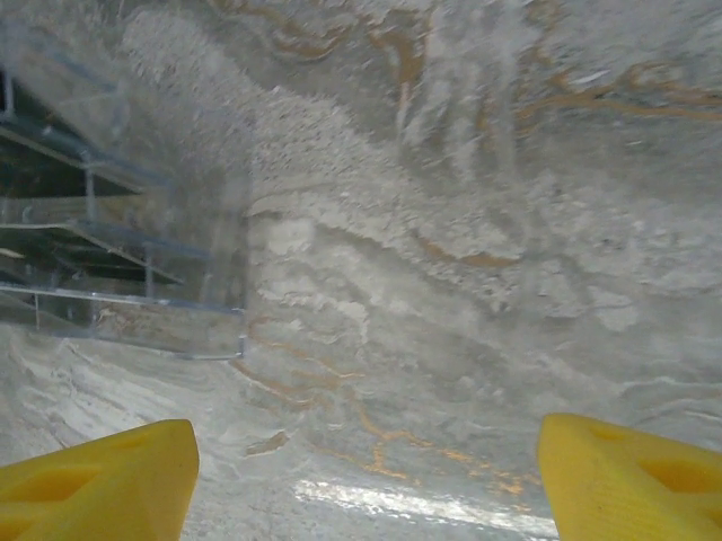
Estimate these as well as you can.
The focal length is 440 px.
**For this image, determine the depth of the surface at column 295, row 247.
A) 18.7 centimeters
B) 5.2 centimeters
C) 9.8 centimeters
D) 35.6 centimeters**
A

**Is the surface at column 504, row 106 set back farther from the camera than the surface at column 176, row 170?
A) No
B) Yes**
A

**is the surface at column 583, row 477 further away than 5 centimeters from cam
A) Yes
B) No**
A

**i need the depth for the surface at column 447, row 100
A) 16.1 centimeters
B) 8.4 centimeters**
A

